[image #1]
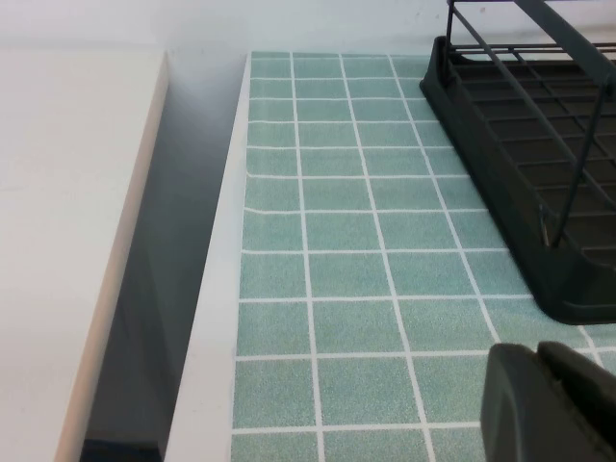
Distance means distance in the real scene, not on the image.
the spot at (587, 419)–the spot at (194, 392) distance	22.3 centimetres
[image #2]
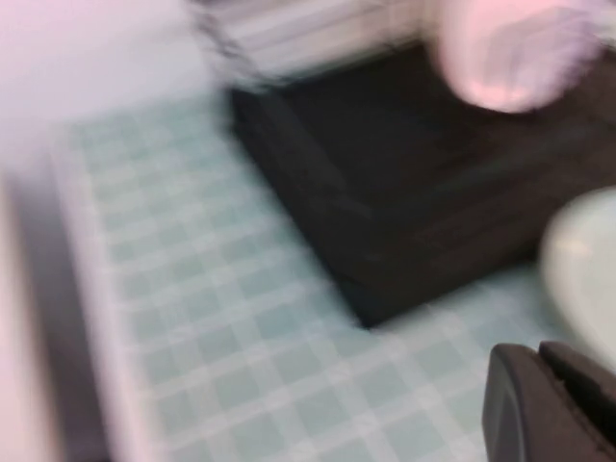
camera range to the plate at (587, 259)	45.0 centimetres
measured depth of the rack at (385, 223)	49.9 centimetres
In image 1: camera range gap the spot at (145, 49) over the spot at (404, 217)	19.0 centimetres
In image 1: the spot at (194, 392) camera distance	28.2 centimetres
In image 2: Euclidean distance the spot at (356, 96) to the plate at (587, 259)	28.9 centimetres
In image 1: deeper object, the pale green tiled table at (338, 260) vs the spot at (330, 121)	the spot at (330, 121)
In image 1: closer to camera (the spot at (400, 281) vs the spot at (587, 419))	the spot at (587, 419)
